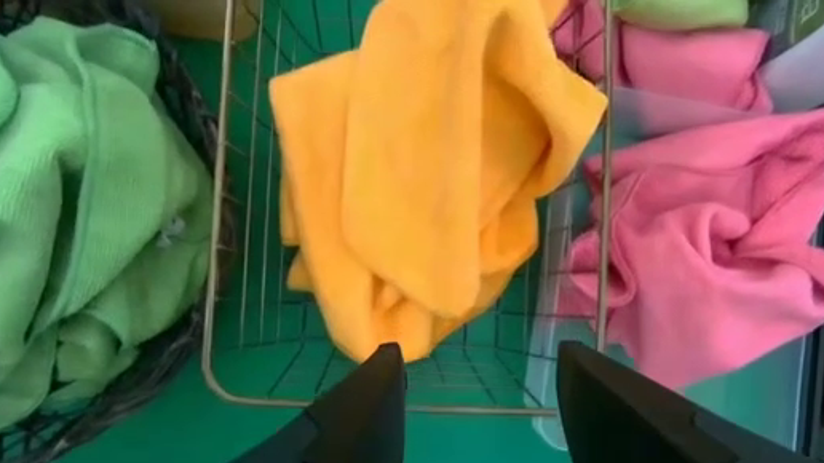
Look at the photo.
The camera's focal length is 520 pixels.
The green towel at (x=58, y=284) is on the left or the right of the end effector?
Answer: left
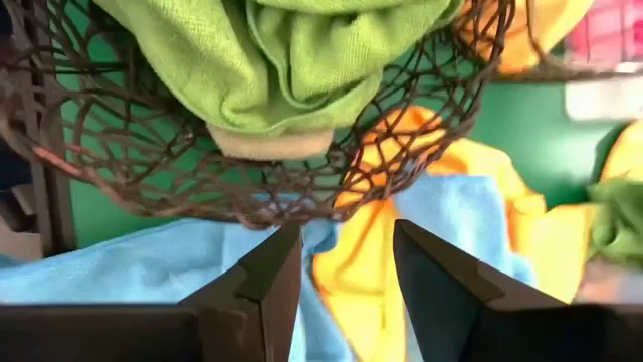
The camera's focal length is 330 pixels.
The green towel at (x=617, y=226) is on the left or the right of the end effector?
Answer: right
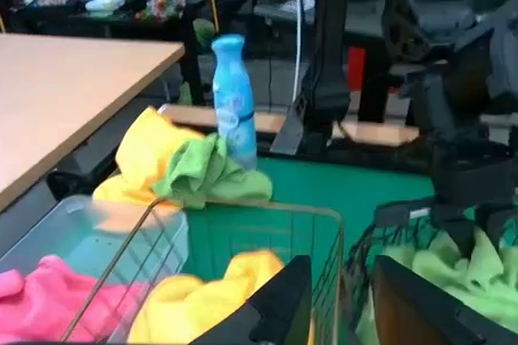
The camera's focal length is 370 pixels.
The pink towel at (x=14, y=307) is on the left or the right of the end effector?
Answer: left
